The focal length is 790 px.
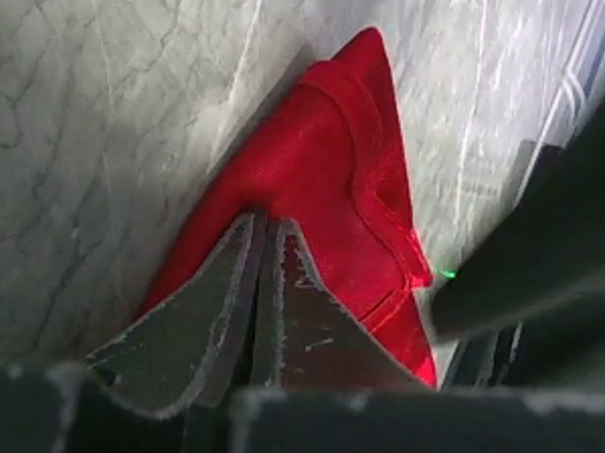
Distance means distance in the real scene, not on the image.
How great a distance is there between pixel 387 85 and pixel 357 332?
96 millimetres

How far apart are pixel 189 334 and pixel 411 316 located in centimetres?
13.7

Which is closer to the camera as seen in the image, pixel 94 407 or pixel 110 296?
pixel 94 407

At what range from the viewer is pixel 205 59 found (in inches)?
5.15

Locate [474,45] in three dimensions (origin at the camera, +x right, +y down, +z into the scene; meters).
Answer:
(0.061, -0.064, 0.274)

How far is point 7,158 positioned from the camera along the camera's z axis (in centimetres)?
9.8

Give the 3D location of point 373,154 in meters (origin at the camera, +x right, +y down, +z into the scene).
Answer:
(0.016, -0.016, 0.175)

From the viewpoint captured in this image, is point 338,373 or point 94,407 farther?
point 338,373

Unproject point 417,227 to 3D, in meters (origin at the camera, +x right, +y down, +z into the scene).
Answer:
(0.039, 0.000, 0.268)

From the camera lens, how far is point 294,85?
0.527ft

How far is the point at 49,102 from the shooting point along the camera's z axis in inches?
4.01

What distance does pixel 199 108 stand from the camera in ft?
0.437

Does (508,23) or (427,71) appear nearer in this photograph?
(427,71)

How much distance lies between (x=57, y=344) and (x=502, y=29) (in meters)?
0.238

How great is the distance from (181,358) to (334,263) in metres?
0.099

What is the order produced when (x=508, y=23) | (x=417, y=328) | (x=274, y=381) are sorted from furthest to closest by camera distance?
(x=508, y=23) → (x=417, y=328) → (x=274, y=381)

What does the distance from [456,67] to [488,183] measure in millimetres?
99

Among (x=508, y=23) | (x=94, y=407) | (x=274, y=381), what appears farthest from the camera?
(x=508, y=23)

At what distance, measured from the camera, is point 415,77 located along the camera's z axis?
227 mm

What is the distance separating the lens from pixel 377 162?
0.585 ft

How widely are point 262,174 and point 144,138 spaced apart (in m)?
0.031

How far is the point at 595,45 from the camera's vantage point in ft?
1.776

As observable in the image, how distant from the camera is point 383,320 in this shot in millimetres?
207
